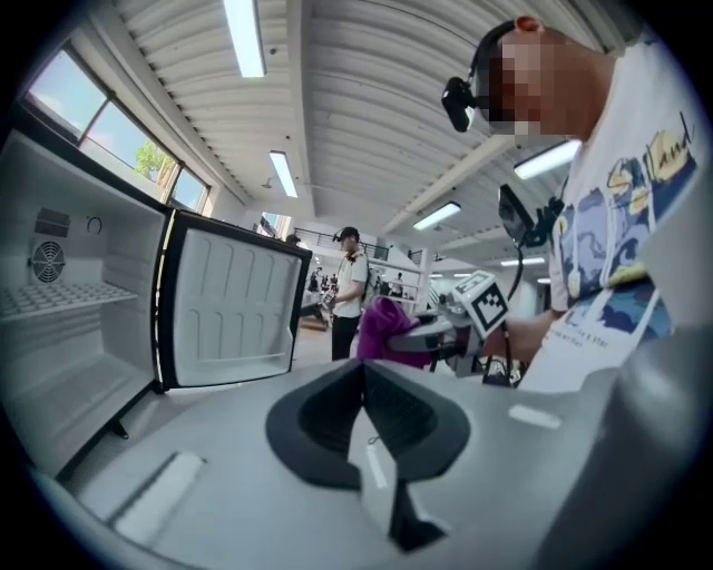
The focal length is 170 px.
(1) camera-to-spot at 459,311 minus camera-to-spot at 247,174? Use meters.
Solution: -2.31 meters
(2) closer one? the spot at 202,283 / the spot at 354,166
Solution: the spot at 202,283
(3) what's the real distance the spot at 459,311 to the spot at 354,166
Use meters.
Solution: 2.59 meters
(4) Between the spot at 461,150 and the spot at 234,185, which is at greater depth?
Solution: the spot at 234,185
